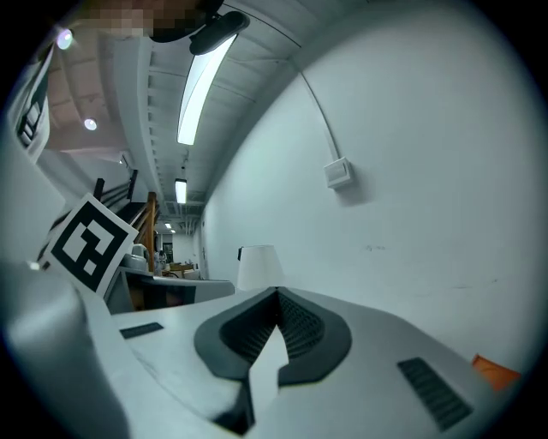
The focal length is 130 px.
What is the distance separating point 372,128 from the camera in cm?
32.5

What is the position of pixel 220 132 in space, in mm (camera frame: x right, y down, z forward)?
(-742, -1174, 1421)

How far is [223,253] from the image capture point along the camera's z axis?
1.59 m

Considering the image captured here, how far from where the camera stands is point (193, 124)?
903 millimetres

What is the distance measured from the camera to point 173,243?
343.5 cm

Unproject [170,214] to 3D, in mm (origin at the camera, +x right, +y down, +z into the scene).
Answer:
(-3183, -208, 3235)

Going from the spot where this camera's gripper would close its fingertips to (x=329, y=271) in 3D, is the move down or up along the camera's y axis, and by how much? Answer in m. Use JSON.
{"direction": "down", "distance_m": 0.141}

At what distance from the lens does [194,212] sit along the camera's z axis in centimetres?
346.7

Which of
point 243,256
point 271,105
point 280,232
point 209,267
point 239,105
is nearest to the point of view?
point 243,256

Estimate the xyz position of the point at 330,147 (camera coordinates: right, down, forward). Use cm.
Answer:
(21.2, -29.8, 45.2)

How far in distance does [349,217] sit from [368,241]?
10.2 centimetres

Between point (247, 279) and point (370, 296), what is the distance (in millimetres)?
446

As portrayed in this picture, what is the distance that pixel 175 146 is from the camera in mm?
1428

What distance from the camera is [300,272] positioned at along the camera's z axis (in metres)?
0.58

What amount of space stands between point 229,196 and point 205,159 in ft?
3.46

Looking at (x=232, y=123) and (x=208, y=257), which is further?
(x=208, y=257)

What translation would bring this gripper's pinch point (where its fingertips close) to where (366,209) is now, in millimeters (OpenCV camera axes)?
(294, -92, 261)

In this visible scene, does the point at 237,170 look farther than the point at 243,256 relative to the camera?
Yes

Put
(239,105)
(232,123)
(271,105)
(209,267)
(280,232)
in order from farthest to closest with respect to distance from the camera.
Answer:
(209,267) → (232,123) → (239,105) → (271,105) → (280,232)

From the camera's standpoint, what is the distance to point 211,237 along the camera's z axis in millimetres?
2211

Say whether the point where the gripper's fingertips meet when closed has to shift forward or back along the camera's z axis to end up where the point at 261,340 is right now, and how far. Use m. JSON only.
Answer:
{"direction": "back", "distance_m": 0.024}

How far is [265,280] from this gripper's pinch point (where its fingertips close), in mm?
398

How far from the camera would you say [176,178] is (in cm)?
177.9

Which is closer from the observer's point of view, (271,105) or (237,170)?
(271,105)

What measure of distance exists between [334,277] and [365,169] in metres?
0.40

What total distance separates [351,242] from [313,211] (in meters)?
0.20

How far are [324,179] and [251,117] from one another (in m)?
1.15
